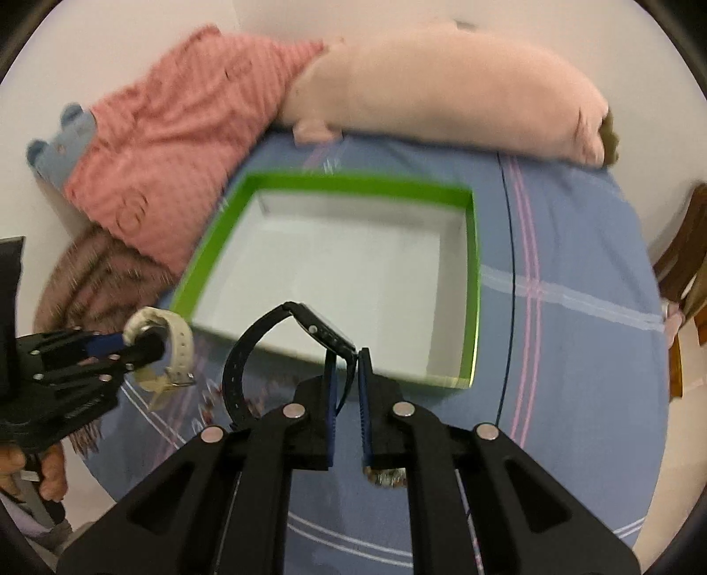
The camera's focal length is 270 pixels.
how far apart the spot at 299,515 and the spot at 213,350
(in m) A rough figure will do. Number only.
0.20

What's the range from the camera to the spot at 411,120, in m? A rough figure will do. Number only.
0.37

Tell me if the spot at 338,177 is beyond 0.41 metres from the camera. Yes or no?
No

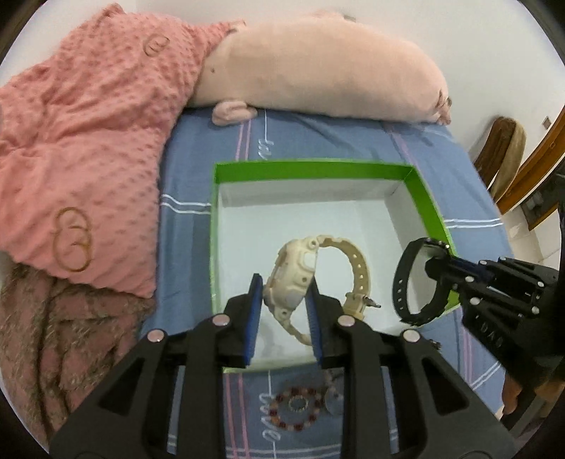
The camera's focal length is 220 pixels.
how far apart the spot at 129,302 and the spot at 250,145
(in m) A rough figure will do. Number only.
0.29

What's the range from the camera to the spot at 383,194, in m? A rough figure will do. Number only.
0.32

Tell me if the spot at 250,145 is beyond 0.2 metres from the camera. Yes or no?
Yes

